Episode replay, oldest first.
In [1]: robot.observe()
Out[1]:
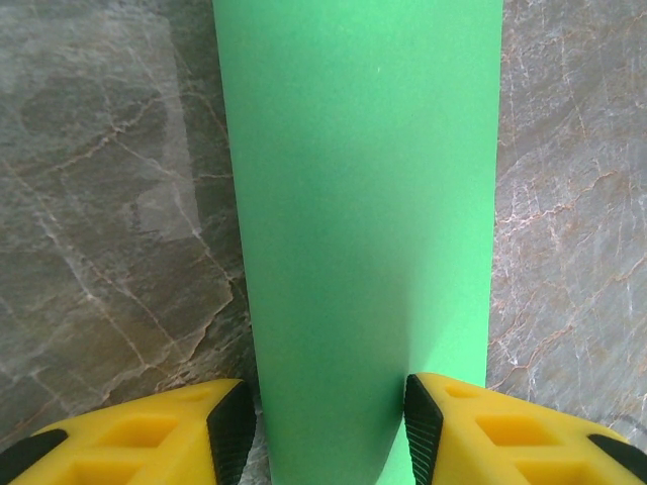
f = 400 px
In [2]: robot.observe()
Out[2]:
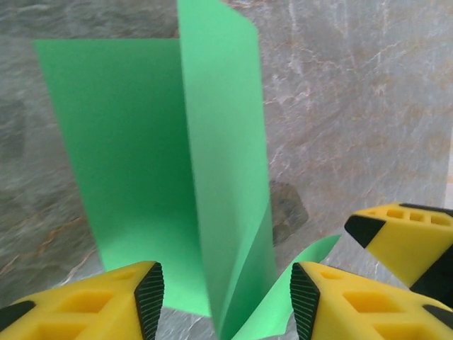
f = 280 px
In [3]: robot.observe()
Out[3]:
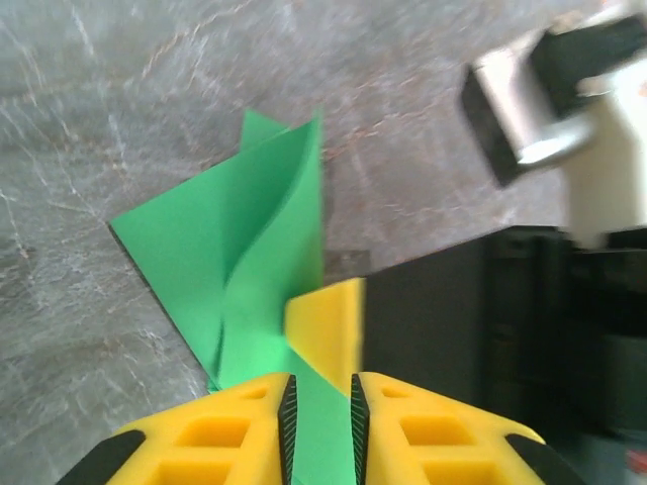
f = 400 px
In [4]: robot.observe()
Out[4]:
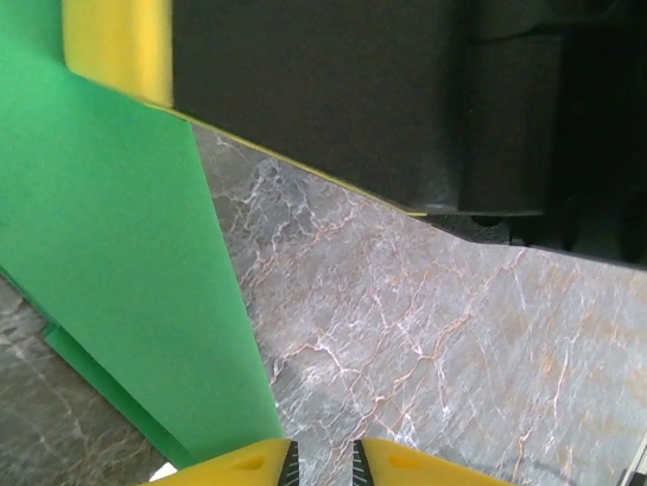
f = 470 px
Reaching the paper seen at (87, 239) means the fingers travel 1.7 inches left, 1.7 inches up and 0.3 inches forward.
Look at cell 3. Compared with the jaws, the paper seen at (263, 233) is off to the left.
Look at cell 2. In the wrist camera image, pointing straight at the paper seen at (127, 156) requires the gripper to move up.
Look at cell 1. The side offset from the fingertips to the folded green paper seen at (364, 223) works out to 0.3 inches right.
